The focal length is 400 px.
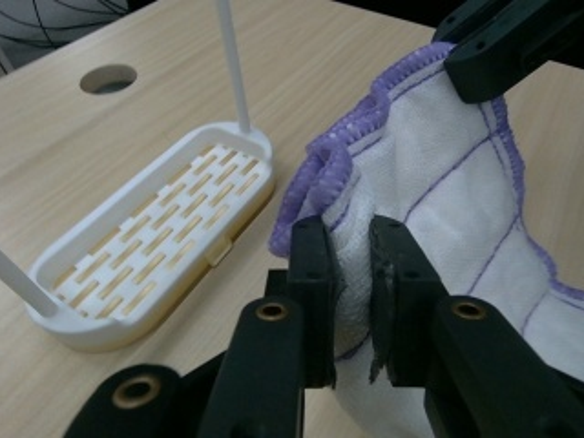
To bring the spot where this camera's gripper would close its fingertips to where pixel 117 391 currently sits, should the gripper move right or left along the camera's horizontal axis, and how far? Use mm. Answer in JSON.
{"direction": "left", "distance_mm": 40}

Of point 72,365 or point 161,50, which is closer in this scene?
point 72,365

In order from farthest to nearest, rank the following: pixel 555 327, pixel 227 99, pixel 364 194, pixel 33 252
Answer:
pixel 227 99, pixel 33 252, pixel 555 327, pixel 364 194

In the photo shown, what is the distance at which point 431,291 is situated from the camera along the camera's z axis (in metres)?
0.071

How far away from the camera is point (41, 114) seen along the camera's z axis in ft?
1.092

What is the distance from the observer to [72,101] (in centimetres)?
34.3

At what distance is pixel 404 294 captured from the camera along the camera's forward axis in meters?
0.071

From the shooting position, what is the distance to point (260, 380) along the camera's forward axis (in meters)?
0.054

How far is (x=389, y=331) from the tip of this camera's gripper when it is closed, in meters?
0.041

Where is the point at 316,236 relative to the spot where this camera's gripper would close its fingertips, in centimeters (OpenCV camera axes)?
(-1.0, -0.4, -2.3)

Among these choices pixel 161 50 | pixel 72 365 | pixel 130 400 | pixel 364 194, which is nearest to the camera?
pixel 130 400

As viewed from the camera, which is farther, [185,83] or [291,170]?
[185,83]

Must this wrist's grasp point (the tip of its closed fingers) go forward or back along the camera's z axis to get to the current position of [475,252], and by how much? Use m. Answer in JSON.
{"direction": "forward", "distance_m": 0.024}

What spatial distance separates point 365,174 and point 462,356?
61 mm

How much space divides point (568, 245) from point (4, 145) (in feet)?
1.320

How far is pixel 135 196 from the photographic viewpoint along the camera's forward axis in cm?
24.6

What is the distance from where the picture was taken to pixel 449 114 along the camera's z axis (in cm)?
12.5

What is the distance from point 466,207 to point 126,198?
192mm

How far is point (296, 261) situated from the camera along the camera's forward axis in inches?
3.16

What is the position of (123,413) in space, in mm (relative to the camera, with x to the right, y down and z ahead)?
(-22, 25, 52)

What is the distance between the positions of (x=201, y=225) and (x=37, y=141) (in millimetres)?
170

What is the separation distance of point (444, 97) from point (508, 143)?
39 millimetres

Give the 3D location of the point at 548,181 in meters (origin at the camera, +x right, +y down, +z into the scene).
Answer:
(0.183, -0.027, 0.271)

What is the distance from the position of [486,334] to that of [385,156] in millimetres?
63

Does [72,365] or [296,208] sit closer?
[296,208]

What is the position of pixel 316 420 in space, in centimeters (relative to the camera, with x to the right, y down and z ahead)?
(1.1, 9.3, 18.1)

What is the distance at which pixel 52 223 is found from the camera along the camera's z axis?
25.9cm
